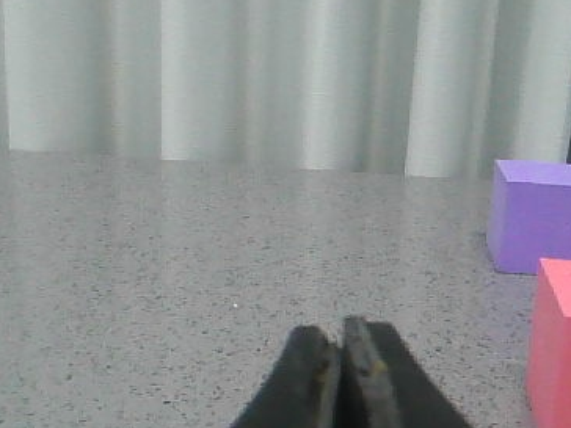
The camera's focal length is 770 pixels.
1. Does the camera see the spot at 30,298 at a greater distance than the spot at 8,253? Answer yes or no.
No.
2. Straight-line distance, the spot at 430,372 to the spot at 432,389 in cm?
26.6 centimetres.
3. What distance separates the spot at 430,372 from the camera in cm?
35.2 centimetres.
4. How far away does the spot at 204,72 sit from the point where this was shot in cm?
71.8 centimetres.
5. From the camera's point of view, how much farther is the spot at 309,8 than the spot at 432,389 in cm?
59.3 centimetres.
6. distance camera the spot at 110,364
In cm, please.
35.7 centimetres.
